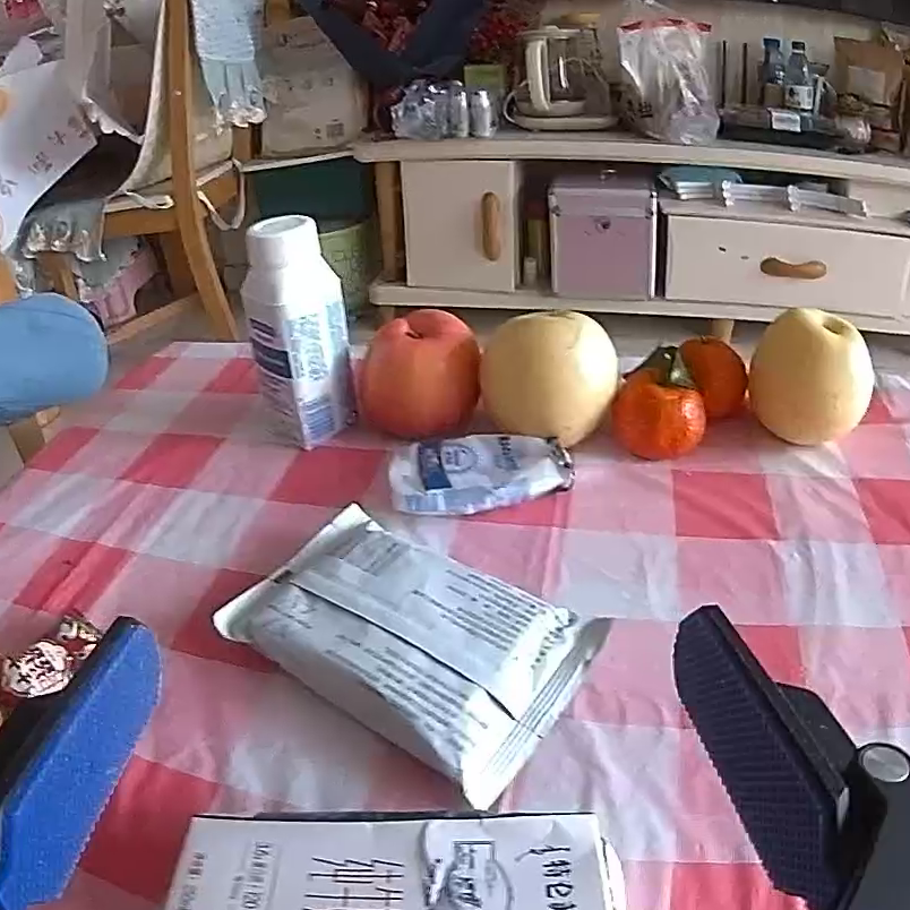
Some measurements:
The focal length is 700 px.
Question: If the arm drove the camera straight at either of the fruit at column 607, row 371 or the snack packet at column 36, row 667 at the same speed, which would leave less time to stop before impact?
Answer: the snack packet

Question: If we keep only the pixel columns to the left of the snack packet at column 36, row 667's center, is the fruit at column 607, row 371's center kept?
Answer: no

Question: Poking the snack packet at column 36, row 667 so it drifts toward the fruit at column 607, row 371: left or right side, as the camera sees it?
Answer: left

